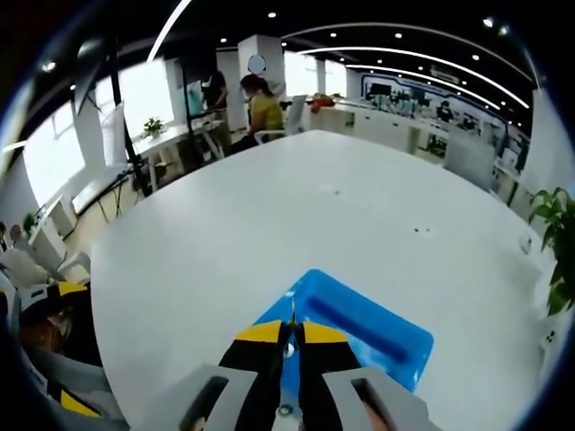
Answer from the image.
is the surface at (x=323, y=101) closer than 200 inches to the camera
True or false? True
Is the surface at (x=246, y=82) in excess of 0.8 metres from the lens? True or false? True
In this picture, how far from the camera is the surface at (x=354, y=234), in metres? Approximately 0.331 metres
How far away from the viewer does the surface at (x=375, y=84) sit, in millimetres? Approximately 3529 millimetres
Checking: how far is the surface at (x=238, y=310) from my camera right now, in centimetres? Approximately 23.1 centimetres
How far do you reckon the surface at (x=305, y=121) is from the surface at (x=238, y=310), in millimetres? Approximately 3059 millimetres
